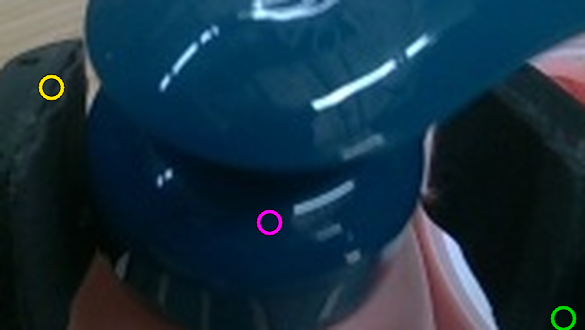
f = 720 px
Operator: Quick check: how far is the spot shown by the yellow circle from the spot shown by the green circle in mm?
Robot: 61
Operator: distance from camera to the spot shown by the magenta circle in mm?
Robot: 66
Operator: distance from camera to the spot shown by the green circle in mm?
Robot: 82
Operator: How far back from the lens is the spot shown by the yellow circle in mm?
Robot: 78
